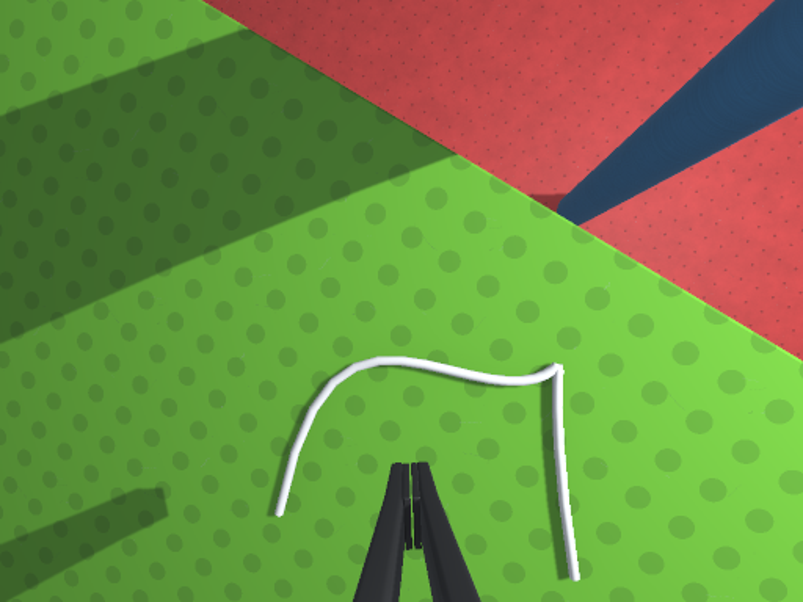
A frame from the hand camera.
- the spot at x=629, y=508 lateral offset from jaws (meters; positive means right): +0.144
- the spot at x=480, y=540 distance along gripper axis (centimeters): 10.1
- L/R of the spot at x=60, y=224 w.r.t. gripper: left
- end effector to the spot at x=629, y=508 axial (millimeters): 86
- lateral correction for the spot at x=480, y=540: right
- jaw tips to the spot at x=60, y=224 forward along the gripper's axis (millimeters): 180
